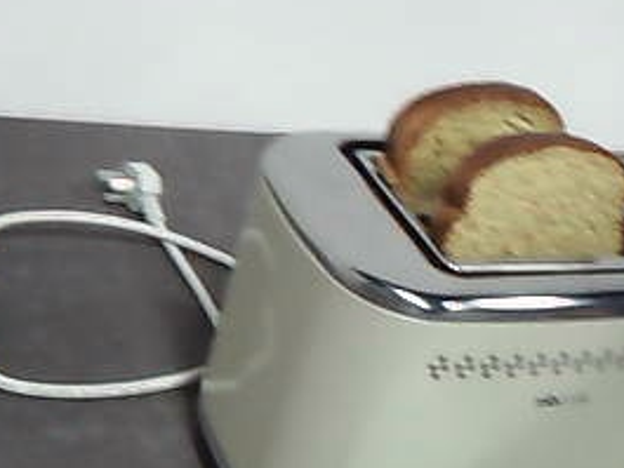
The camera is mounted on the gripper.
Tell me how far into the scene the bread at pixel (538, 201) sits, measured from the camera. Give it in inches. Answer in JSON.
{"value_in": 19.3}
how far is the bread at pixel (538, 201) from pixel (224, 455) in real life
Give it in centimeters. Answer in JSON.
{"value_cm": 20.7}
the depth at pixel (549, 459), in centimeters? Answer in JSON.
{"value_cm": 52.3}
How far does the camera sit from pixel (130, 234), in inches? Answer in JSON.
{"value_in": 30.4}
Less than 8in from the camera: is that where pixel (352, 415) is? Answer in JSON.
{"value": false}
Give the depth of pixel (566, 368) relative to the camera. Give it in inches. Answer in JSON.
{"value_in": 18.9}
